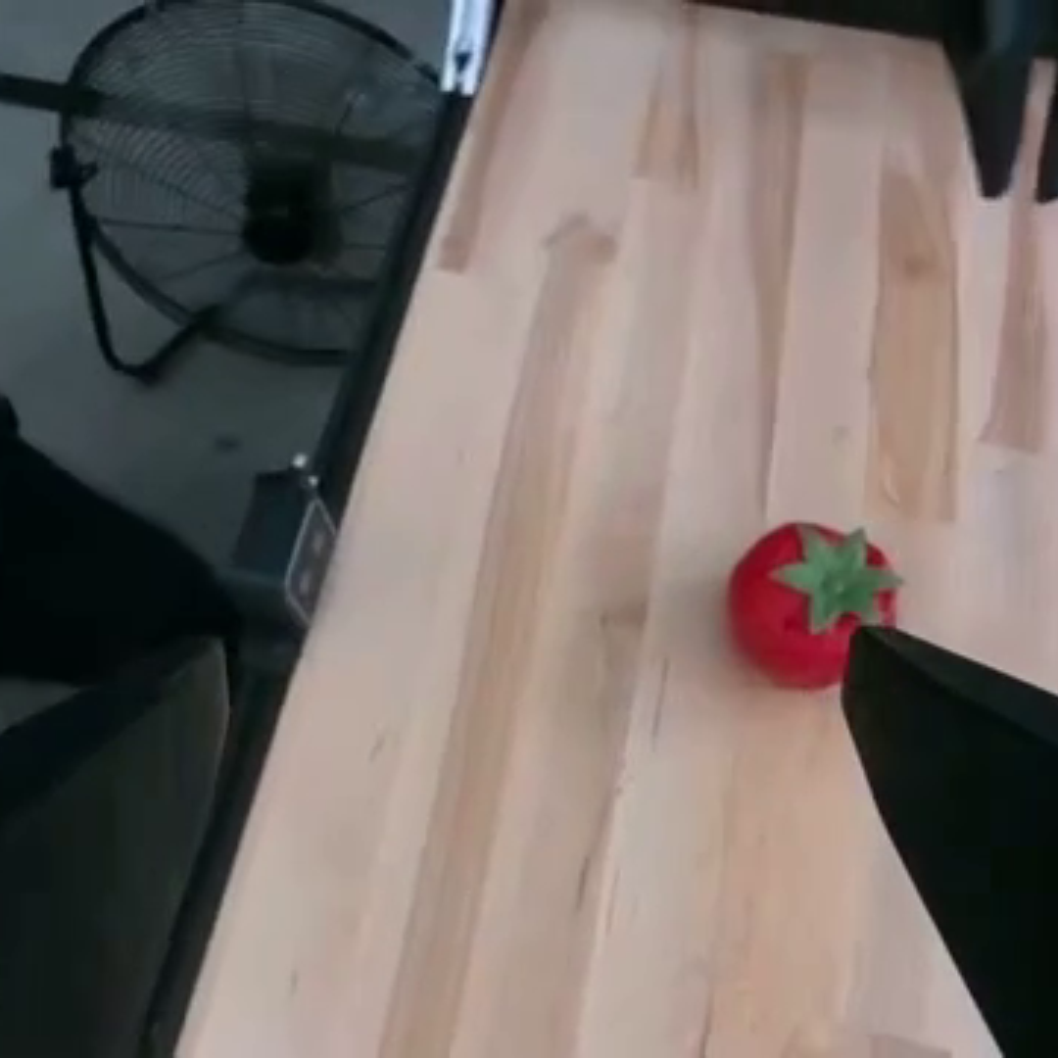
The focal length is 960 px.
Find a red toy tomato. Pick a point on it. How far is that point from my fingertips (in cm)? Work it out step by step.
Where the fingertips would meet: at (561, 684), depth ≈ 10.9 cm
Red toy tomato: at (809, 583), depth ≈ 35.7 cm
Forward = object depth - fingertip depth = 35.7 - 10.9 = 24.8 cm
Right of the fingertips ≈ 11.7 cm
Down from the fingertips ≈ 0.5 cm
Straight-line distance = sqrt(forward^2 + right^2 + down^2) = sqrt(24.8^2 + 11.7^2 + 0.5^2) = 27.4 cm
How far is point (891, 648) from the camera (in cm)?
9.9
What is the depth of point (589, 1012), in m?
0.348
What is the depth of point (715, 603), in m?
0.417
